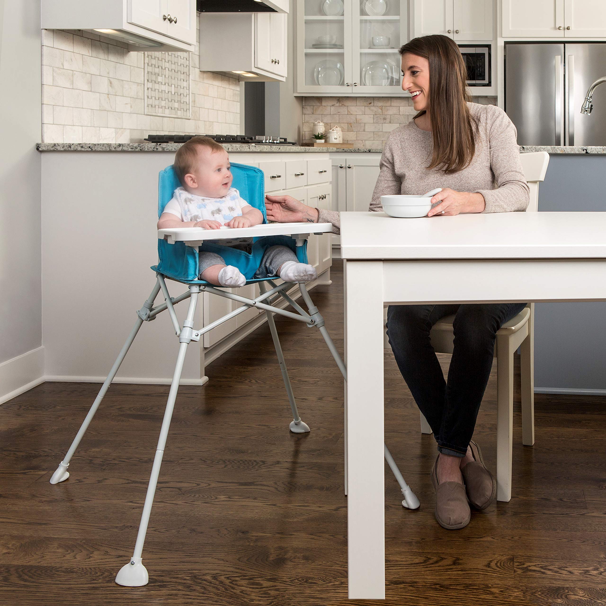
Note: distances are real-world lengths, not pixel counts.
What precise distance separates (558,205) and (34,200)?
1.93 metres

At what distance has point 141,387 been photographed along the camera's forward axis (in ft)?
8.83

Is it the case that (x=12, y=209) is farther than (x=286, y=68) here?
No

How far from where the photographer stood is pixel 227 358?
10.2 ft

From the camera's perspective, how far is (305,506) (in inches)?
66.2

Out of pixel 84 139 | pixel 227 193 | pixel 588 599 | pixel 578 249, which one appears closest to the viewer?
pixel 578 249

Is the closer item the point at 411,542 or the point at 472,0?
the point at 411,542

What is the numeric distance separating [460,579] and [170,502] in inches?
28.4

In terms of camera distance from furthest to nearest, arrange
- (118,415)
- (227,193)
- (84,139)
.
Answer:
(84,139), (118,415), (227,193)

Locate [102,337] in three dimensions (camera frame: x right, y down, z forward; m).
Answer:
(-0.80, 0.14, 2.77)

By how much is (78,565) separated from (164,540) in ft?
0.61

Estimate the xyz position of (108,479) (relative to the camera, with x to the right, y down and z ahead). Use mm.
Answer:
(-513, 467, 1838)

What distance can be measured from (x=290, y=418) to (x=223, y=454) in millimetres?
360

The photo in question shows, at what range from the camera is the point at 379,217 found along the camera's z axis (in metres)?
1.63

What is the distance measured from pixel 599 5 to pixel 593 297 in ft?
18.0

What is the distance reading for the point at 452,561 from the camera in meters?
1.44

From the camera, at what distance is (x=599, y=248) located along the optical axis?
1085 mm

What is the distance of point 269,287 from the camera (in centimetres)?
403

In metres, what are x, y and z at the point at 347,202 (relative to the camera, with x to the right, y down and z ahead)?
(0.39, -0.87, 6.05)

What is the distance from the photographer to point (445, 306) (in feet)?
5.78

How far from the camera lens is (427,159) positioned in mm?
1914

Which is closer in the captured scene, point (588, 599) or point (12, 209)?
point (588, 599)

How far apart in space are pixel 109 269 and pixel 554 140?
14.4ft
